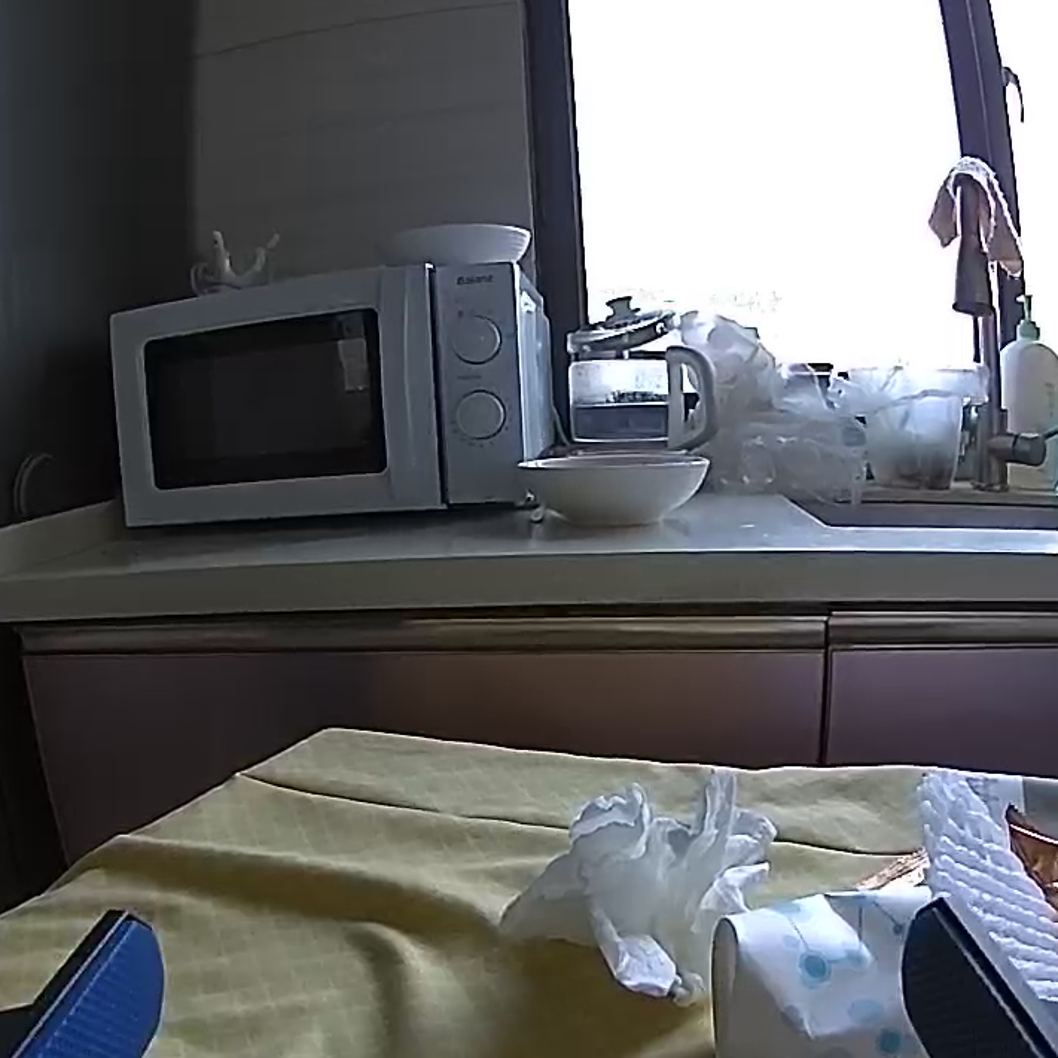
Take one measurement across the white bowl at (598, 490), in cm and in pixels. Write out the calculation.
Real span ≈ 15.9 cm
Edge pixels: (529, 492), (699, 487)
Apparent span = √((699 - 529)² + (492 - 487)²) = 170 px
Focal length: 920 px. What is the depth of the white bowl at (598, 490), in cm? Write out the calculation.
Distance = focal length · real span / apparent span = 920 · 15.9 / 170 = 86.0 cm
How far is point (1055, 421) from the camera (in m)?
1.074
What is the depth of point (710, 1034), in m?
0.281
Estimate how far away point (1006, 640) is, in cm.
66.2
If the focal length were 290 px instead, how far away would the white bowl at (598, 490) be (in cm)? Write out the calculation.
Distance = focal length · real span / apparent span = 290 · 15.9 / 170 = 27.1 cm
